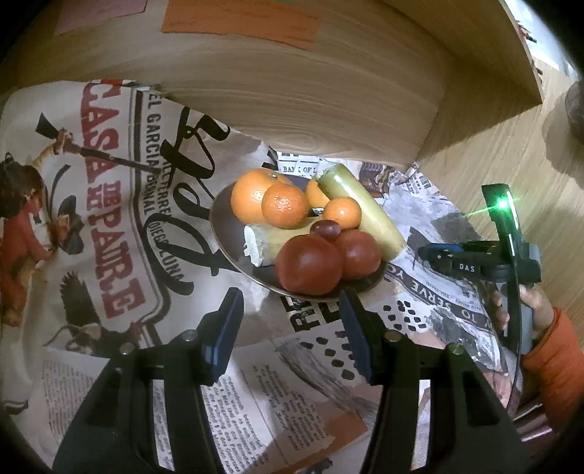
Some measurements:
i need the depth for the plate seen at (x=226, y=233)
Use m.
That's 0.197 meters.

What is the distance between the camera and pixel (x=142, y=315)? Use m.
That's 0.133 meters.

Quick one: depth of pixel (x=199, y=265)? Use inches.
Looks like 7.2 inches.

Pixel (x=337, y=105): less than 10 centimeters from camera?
no

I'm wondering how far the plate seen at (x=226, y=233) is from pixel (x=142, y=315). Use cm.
Roughly 10.3 centimeters in a straight line.

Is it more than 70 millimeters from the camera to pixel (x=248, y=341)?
yes

